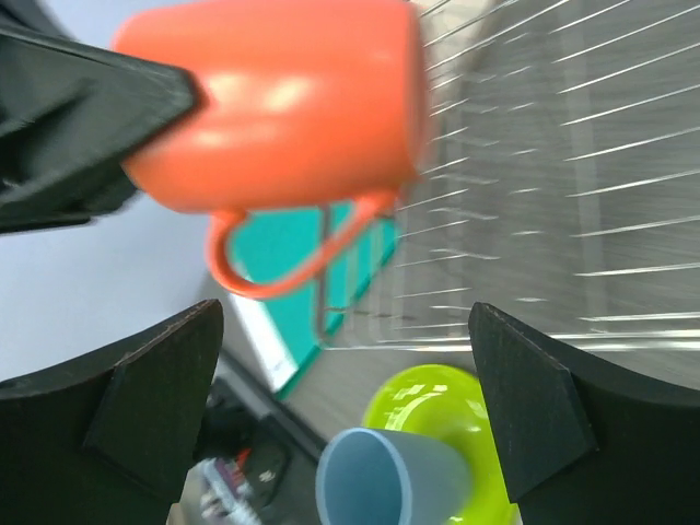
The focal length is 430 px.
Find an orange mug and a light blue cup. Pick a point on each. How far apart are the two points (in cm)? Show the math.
Orange mug: at (310, 117), depth ≈ 12.8 cm
Light blue cup: at (377, 476), depth ≈ 32.2 cm
Difference across the image ≈ 20.8 cm
Depth difference = 32.2 - 12.8 = 19.4 cm
Total distance = √(difference across the image² + depth difference²) = √(20.8² + 19.4²) = 28.4 cm
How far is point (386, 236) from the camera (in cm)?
45.9
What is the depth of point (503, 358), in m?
0.12
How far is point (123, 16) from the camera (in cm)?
59.9
